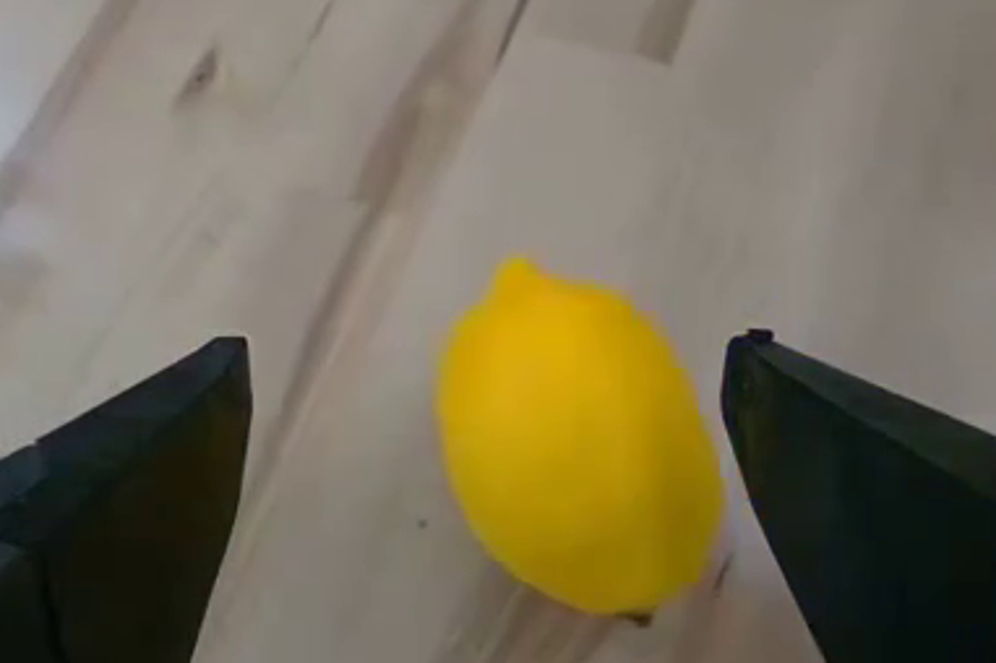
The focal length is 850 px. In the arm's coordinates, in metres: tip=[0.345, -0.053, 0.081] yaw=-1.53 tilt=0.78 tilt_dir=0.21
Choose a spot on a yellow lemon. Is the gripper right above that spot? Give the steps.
Yellow lemon: at (577, 439)
Spot straight below the gripper: (516, 434)
Offset right in the picture ≈ 0.011 m
Offset up in the picture ≈ -0.001 m
Picture right, in the arm's axes = (cos(yaw), sin(yaw)) = (cos(-1.53), sin(-1.53)) = (0.041, -0.999)
Picture up, in the arm's axes = (-sin(yaw), cos(yaw)) = (0.999, 0.041)
Move = offset right * picture right + offset up * picture up = 0.011 * (0.041, -0.999) + (-0.001) * (0.999, 0.041) = (-0.001, -0.011) m
New position = tip + move = (0.345, -0.053) + (-0.001, -0.011) = (0.344, -0.064) m
Distance to move = sqrt((-0.001)^2 + (-0.011)^2) = 0.011 m
Lined up (within 0.02 m)? 0.011 < 0.02, so yes
